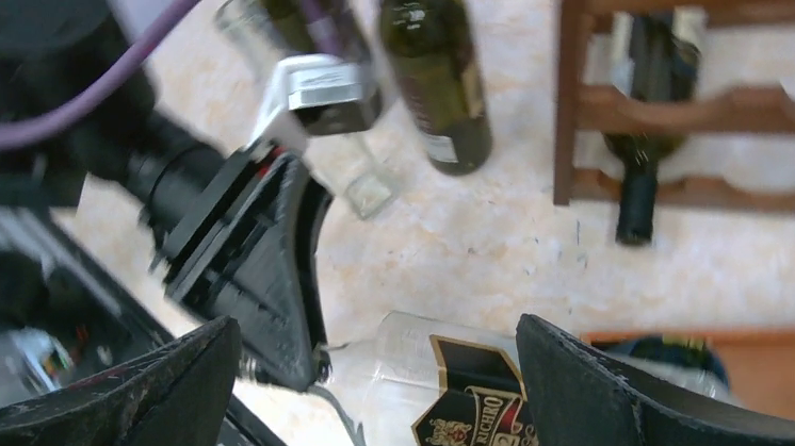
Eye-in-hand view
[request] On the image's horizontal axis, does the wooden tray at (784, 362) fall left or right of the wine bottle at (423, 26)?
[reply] Right
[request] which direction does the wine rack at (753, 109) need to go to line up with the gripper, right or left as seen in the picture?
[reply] Left
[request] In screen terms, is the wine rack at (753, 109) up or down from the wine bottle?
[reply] Down
